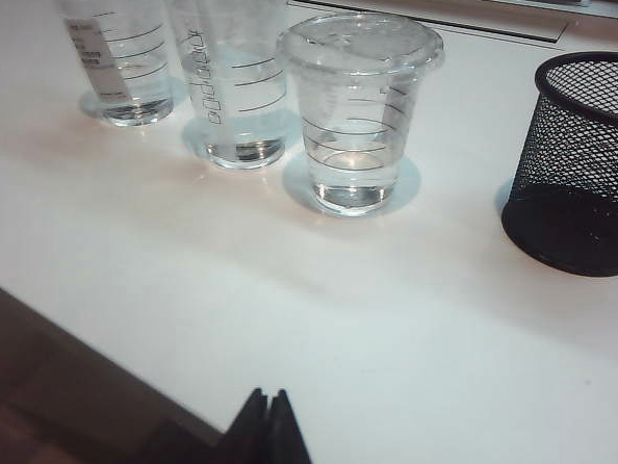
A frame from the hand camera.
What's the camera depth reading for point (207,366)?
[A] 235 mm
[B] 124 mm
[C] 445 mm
[A]

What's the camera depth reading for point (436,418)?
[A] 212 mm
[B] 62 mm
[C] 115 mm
[A]

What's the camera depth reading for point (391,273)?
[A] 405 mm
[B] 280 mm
[B]

